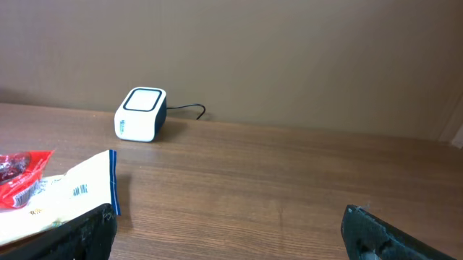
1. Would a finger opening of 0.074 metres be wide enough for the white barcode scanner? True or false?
False
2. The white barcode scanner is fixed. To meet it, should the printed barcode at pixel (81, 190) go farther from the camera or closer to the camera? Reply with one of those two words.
farther
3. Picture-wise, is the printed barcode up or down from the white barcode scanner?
down
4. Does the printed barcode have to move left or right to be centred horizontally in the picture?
right
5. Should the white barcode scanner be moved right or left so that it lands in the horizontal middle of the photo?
right
